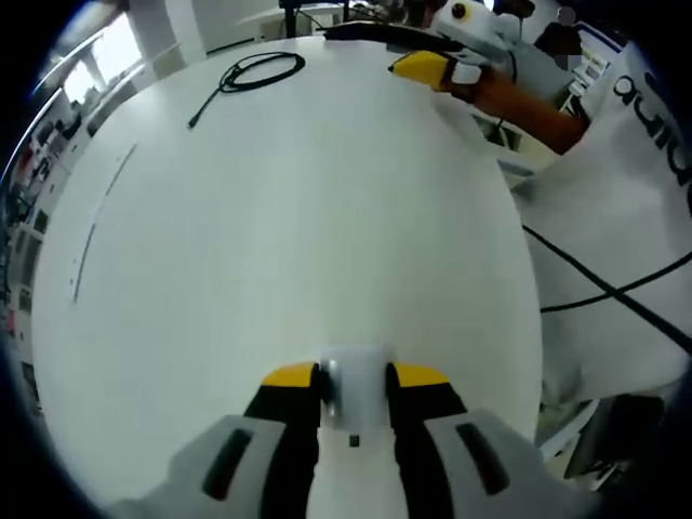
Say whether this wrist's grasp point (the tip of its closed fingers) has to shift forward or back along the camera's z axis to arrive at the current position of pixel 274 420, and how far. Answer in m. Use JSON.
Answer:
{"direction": "back", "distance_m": 0.064}

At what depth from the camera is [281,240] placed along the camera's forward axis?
0.559 ft

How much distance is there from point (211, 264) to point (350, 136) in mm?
182

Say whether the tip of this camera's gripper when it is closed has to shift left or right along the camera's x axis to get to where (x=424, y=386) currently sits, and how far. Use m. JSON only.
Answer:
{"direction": "right", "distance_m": 0.033}

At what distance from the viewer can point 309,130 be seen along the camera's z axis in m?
0.22

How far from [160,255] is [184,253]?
3.4 cm

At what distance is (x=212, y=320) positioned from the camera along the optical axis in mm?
146

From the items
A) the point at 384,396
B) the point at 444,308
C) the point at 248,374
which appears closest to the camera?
the point at 384,396

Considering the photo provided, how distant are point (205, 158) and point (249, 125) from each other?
66mm

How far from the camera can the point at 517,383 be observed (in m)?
0.13

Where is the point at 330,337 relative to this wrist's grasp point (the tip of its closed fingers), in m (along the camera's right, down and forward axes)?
(-0.011, 0.003, 0.022)

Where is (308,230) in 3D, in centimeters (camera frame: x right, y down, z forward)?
(-3.2, -2.1, 17.3)

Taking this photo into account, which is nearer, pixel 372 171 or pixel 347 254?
pixel 347 254

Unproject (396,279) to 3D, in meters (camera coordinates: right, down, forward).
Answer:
(0.033, 0.015, 0.161)

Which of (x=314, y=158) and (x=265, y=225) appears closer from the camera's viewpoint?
(x=265, y=225)

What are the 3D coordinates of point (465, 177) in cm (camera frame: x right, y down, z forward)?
(11.7, -8.2, 20.0)

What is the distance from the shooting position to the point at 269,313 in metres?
0.15

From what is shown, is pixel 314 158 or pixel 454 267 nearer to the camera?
pixel 454 267

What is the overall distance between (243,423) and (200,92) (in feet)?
1.68

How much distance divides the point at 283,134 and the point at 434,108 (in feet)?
0.66

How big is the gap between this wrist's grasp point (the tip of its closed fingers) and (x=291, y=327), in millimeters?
45

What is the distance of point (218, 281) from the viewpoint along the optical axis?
0.16 metres

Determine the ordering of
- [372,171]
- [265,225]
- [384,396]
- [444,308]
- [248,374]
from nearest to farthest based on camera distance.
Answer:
[384,396] → [248,374] → [444,308] → [265,225] → [372,171]

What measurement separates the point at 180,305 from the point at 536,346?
311mm

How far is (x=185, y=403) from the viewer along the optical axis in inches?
4.68

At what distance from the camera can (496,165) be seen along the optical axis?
211 millimetres

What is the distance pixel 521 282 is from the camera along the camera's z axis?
6.36 inches
